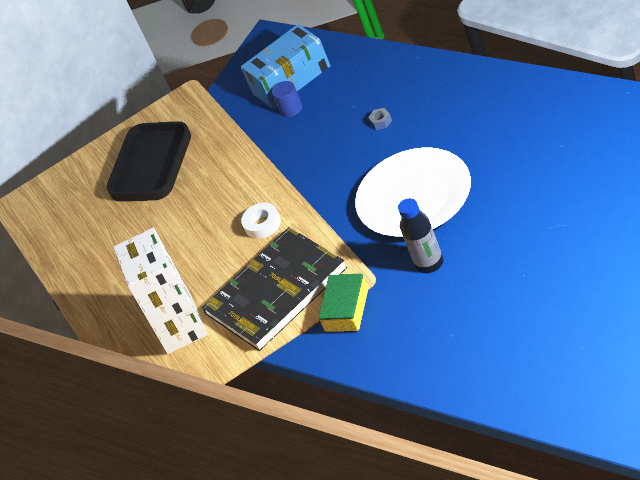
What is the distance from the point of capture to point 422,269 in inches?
106.73

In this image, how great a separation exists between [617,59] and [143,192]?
1.02 metres

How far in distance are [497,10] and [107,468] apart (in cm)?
159.6

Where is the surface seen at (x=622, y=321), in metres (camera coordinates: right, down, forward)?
(0.436, 0.117, 2.543)

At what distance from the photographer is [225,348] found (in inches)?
107.59

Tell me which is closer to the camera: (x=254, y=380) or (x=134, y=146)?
(x=134, y=146)

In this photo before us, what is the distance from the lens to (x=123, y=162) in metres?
3.09

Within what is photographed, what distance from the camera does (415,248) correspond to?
105.29 inches

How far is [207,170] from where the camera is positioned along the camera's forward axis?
3015 mm

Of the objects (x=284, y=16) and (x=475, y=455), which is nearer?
(x=475, y=455)

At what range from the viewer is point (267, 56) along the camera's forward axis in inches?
120.61

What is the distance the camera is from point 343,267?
276.5cm

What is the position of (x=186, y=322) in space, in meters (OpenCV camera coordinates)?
(-0.206, 0.128, 2.729)

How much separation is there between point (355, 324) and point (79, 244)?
576mm

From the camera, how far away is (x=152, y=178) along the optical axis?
303.9 cm

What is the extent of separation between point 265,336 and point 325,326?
0.10 m

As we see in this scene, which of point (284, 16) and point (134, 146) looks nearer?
point (134, 146)
